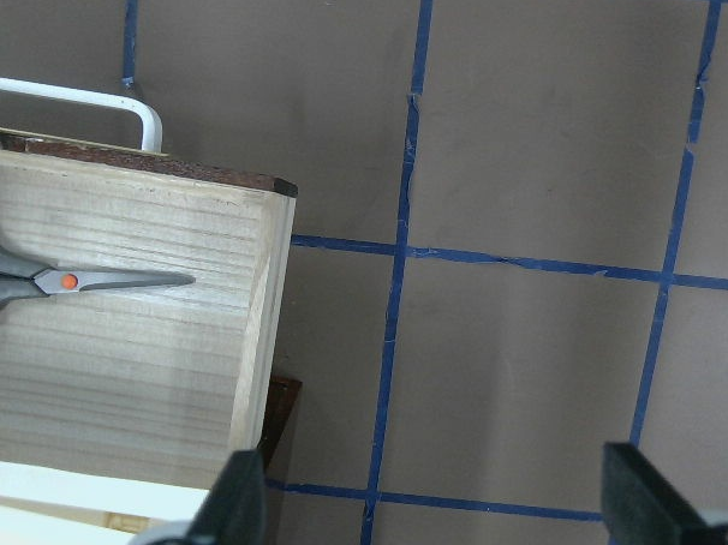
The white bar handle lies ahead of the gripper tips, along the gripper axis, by 0.193 m.
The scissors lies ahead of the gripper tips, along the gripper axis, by 0.214 m.
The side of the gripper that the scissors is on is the left.
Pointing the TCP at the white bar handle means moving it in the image up.
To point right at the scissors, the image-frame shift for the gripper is up.
